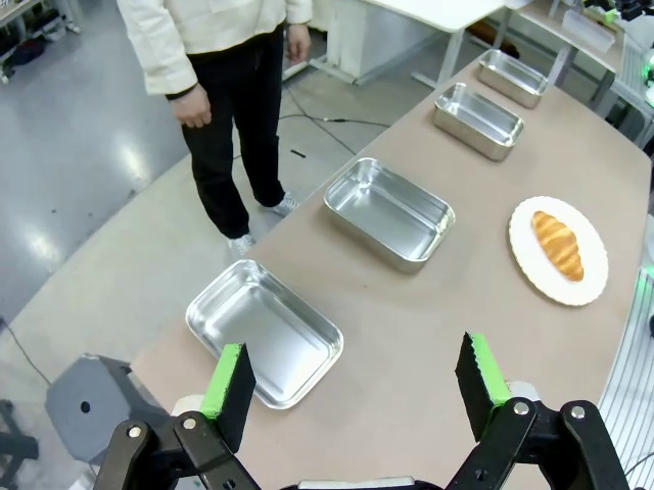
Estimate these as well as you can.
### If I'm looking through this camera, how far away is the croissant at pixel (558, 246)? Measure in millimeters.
Roughly 544 millimeters from the viewpoint.

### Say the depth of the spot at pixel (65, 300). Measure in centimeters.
Its depth is about 143.7 centimeters.

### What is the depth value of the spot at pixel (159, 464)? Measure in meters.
It's about 0.085 meters away.

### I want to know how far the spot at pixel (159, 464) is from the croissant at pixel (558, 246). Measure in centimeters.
My estimate is 63.9 centimeters.

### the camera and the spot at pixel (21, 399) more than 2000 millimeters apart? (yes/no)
No

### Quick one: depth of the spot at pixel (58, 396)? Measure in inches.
Depth: 32.0 inches.

